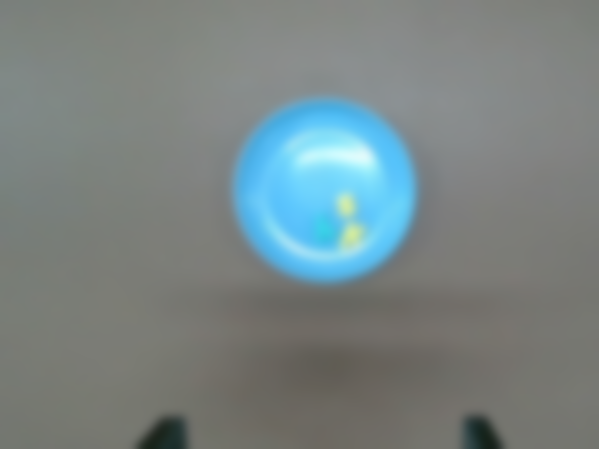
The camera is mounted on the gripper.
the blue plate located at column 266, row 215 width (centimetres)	19.8
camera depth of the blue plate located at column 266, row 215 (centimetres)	52.9
